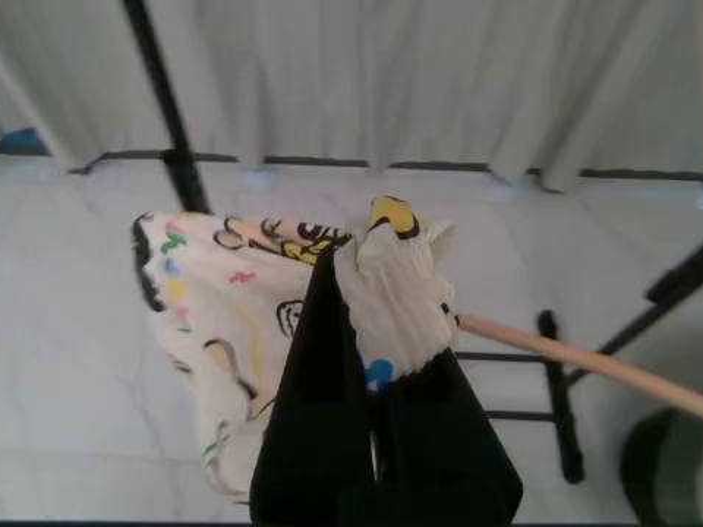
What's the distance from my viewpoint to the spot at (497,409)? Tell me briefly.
Looks like 1.15 metres.

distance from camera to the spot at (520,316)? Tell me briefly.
Somewhere near 1.28 metres.

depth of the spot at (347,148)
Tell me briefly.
The spot at (347,148) sits about 1.49 metres away.

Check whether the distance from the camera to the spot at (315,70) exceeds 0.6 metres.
Yes

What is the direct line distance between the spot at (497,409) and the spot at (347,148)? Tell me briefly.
0.86 metres or so.

